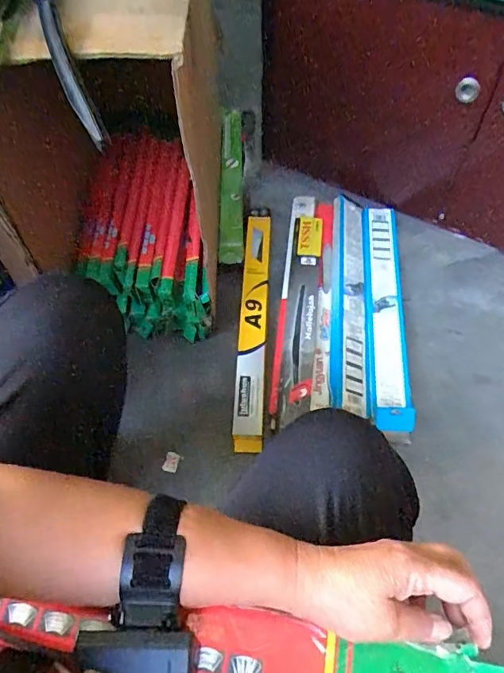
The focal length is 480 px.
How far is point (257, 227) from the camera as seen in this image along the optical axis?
1026mm

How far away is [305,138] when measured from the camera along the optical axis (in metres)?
1.022

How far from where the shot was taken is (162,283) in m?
0.880

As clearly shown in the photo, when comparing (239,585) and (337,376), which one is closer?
(239,585)

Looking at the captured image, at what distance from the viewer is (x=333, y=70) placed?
33.90 inches

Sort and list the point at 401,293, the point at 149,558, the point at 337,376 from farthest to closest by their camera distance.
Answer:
1. the point at 401,293
2. the point at 337,376
3. the point at 149,558

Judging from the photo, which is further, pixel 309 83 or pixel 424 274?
pixel 424 274

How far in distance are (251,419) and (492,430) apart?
415 mm

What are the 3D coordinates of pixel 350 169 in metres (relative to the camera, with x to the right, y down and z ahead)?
(0.227, -0.386, 1.101)

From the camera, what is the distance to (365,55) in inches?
32.75

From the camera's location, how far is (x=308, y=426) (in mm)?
441

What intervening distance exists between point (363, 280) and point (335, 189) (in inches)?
13.57

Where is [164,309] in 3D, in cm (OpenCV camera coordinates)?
(-16.5, -5.0, 89.7)

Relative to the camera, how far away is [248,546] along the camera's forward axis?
0.303 meters

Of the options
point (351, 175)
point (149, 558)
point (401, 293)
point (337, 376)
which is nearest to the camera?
point (149, 558)

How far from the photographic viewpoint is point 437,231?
106.8cm

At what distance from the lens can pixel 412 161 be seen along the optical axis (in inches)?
40.71

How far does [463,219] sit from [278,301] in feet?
1.584

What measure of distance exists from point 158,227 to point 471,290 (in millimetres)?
648

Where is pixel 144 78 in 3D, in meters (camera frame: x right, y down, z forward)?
(-0.098, -0.236, 0.436)

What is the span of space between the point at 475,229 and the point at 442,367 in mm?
400

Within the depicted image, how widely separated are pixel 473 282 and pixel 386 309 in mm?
201

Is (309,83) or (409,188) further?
(409,188)
